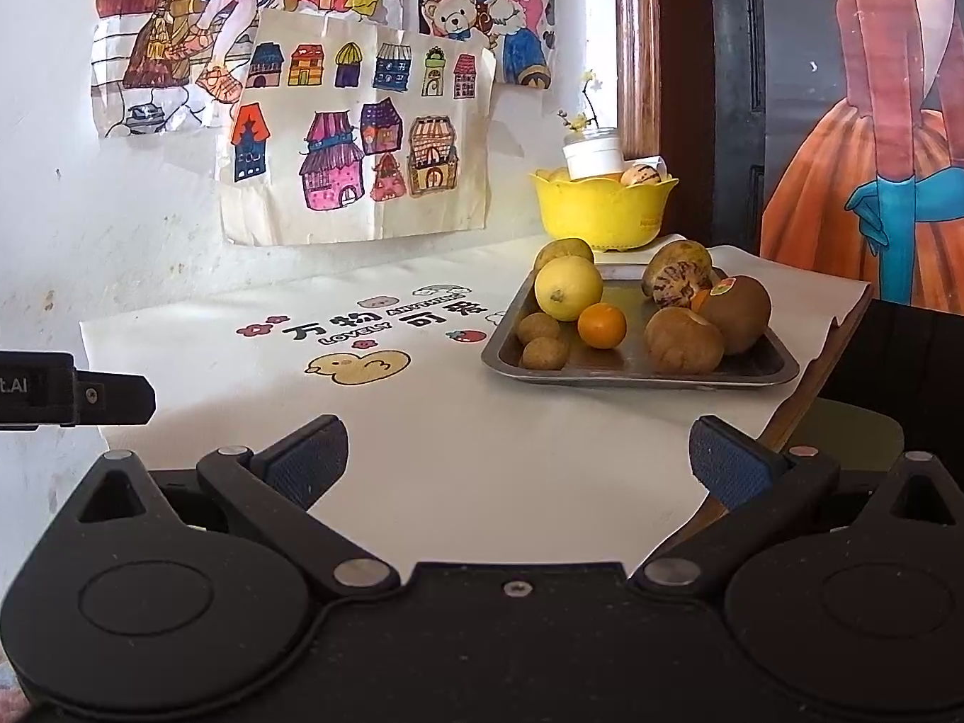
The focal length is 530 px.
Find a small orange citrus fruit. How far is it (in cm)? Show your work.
Position in the image: (603, 326)
Endpoints: (579, 318), (625, 334)
Span in the image = sqrt((625 - 579)^2 + (334 - 318)^2) = 49 px
Actual span: about 3.5 cm
Depth = focal length * actual span / span in the image = 530 * 3.5 / 49 = 37.9 cm
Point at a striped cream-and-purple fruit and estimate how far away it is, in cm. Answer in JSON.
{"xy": [676, 282], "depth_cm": 43.1}
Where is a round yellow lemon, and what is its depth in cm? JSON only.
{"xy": [569, 287], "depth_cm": 42.1}
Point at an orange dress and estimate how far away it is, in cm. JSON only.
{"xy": [947, 155], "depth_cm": 65.8}
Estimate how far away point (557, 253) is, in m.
0.502
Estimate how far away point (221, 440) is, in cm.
24.2
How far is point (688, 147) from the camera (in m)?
0.874
